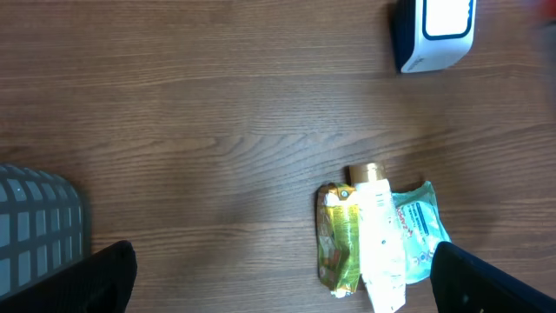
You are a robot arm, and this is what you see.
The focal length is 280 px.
Out of the spot at (39, 280) and the spot at (212, 274), the one further from the camera is the spot at (212, 274).
The spot at (56, 217) appears at a camera distance of 28.9cm.
Of the spot at (478, 35) and the spot at (156, 298), the camera is closer to the spot at (156, 298).
From the viewpoint of this photo, the spot at (322, 191) is 38.5cm away.
The spot at (364, 236) has a depth from the camera of 38.0cm.
Measured in 3D, the distance from the spot at (364, 236) to the spot at (39, 280) is 35.7cm.
The distance from the spot at (322, 191) to the spot at (212, 274) is 19.0cm.
